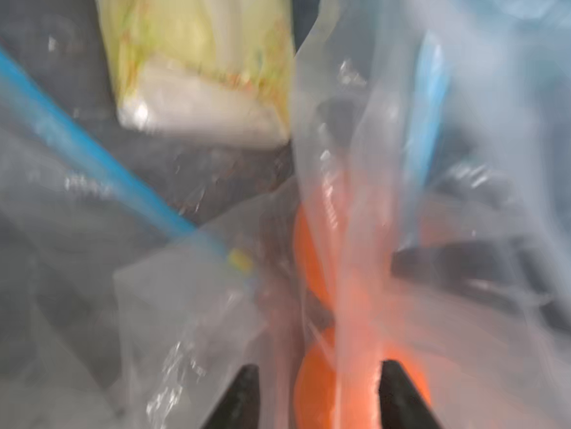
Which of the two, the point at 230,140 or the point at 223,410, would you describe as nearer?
the point at 223,410

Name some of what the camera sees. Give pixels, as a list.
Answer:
- orange [316,407]

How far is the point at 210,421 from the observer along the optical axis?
77 mm

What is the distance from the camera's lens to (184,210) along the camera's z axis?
173 millimetres

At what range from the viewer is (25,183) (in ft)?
0.48

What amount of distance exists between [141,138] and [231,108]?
4.7cm

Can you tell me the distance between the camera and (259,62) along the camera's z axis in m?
0.17

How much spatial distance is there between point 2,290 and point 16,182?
0.130ft

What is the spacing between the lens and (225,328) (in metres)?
0.17

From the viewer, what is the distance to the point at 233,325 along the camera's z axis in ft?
0.57

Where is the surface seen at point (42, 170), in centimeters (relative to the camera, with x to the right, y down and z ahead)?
(-10.1, -1.8, 14.8)

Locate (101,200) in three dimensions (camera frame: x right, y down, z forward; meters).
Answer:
(-0.082, -0.006, 0.156)

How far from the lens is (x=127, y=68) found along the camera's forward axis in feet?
0.49

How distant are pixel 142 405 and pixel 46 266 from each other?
0.07 meters

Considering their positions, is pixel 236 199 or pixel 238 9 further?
pixel 236 199

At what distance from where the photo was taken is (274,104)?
180 mm

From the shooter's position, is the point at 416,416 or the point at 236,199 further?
the point at 236,199

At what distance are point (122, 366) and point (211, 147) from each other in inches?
4.18
